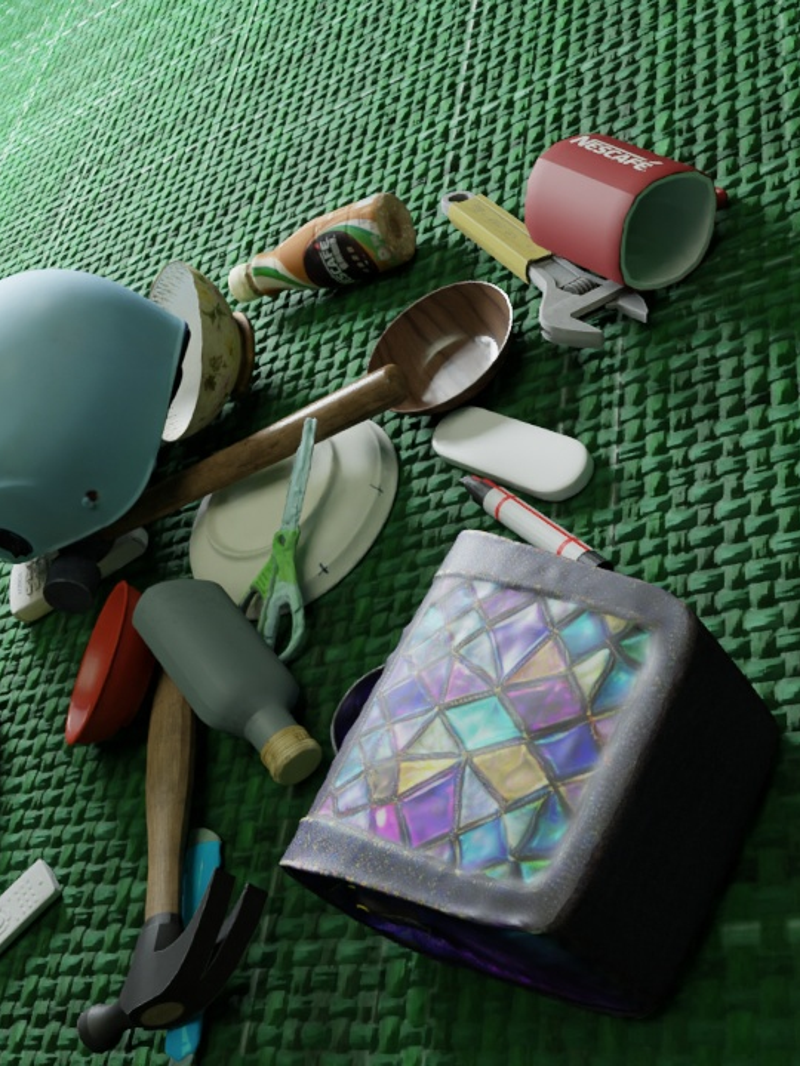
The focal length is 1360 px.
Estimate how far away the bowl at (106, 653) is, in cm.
96.8
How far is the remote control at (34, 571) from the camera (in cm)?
111.6
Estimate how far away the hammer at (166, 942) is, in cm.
87.8
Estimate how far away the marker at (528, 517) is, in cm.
85.3
